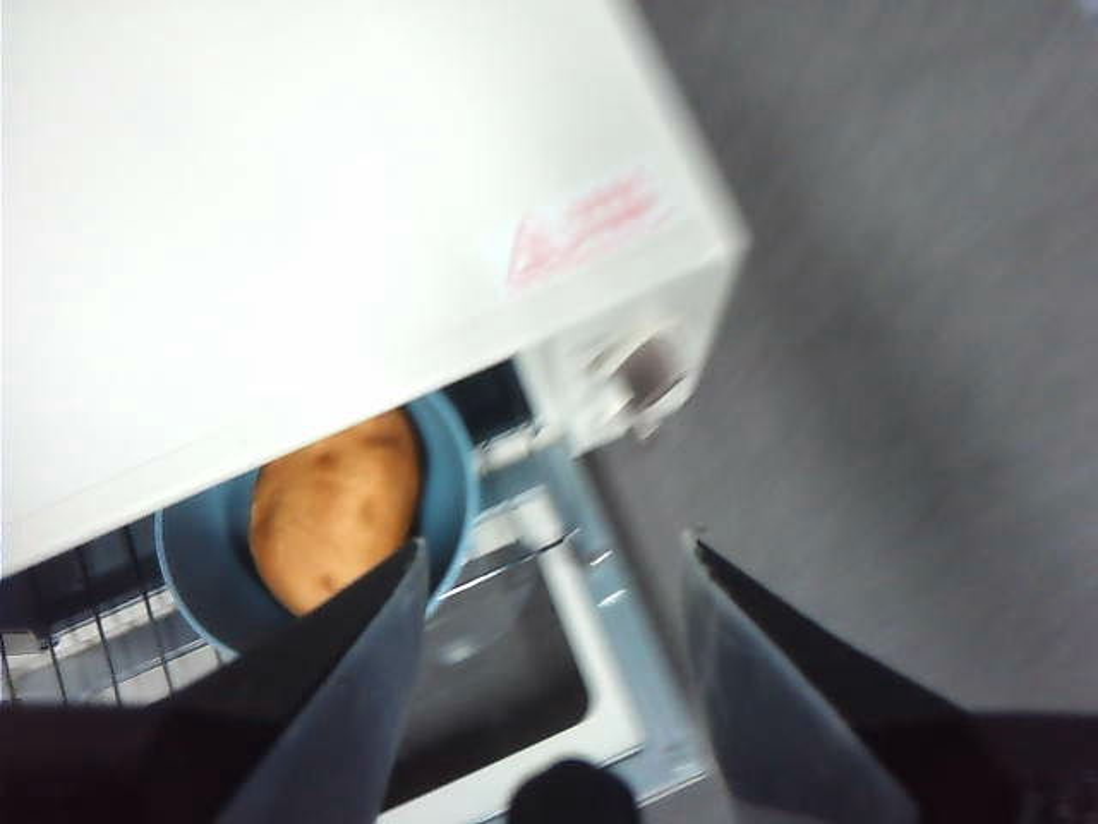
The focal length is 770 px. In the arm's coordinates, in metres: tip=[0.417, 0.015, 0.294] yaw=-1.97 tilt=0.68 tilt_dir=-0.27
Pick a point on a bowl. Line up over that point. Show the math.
Bowl: at (450, 464)
Spot straight below the gripper: (587, 593)
Gap right in the image ≈ -0.054 m
Gap up in the image ≈ 0.051 m
Image right, in the arm's axes = (cos(yaw), sin(yaw)) = (cos(-1.97), sin(-1.97)) = (-0.389, -0.921)
Image up, in the arm's axes = (-sin(yaw), cos(yaw)) = (0.921, -0.389)
Move = gap right × image right + gap up × image up = -0.054 × (-0.389, -0.921) + 0.051 × (0.921, -0.389) = (0.068, 0.030) m
Target = tip + move = (0.417, 0.015) + (0.068, 0.030) = (0.485, 0.045) m
Length of the move = √(0.068² + 0.030²) = 0.074 m
Lined up already (within 0.02 m)? 0.074 ≥ 0.02, so no
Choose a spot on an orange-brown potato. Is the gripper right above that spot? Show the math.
Orange-brown potato: at (335, 505)
Spot straight below the gripper: (587, 593)
Gap right in the image ≈ -0.093 m
Gap up in the image ≈ 0.035 m
Image right, in the arm's axes = (cos(yaw), sin(yaw)) = (cos(-1.97), sin(-1.97)) = (-0.389, -0.921)
Image up, in the arm's axes = (-sin(yaw), cos(yaw)) = (0.921, -0.389)
Move = gap right × image right + gap up × image up = -0.093 × (-0.389, -0.921) + 0.035 × (0.921, -0.389) = (0.068, 0.072) m
Target = tip + move = (0.417, 0.015) + (0.068, 0.072) = (0.485, 0.087) m
Length of the move = √(0.068² + 0.072²) = 0.099 m
Lined up (within 0.02 m)? 0.099 ≥ 0.02, so no
